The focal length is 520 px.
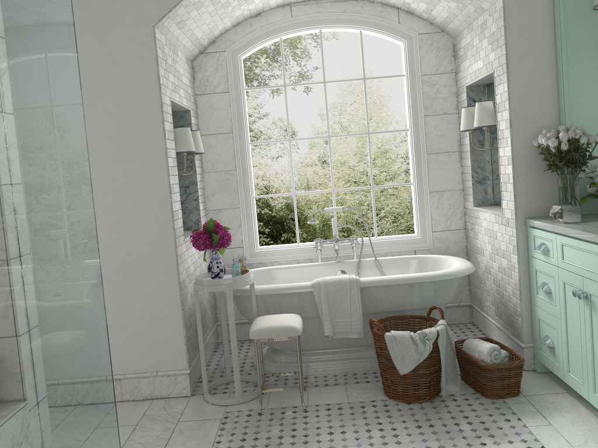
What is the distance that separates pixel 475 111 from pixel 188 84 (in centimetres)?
253

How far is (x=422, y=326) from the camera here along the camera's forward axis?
382 cm

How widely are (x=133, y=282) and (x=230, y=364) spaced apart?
1222mm

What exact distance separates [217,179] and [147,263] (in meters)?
1.39

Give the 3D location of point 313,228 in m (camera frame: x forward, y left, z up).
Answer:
(10.14, -0.28, -0.51)

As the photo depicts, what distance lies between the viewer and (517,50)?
3.70m

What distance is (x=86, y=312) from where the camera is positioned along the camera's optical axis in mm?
2415

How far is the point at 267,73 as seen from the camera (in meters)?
9.96

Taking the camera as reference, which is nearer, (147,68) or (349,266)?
(147,68)

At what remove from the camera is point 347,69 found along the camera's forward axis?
9934mm

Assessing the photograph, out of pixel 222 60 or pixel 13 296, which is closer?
pixel 13 296

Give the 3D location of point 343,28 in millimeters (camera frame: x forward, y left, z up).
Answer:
(4897, -423, 1648)

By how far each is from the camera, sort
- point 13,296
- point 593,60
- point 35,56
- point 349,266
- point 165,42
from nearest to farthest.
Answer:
1. point 13,296
2. point 35,56
3. point 593,60
4. point 165,42
5. point 349,266

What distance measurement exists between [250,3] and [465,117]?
2115 millimetres

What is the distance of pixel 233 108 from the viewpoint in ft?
16.2

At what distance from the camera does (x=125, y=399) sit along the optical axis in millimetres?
3904

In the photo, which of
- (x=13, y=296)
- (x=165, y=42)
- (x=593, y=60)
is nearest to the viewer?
(x=13, y=296)

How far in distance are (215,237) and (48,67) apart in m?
1.77

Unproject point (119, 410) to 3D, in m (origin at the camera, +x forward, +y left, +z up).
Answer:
(3.76, 1.31, -1.52)

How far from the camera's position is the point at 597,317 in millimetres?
2923

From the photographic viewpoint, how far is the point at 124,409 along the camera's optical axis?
3.77 meters

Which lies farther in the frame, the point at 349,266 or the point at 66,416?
the point at 349,266

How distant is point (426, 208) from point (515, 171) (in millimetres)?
1310
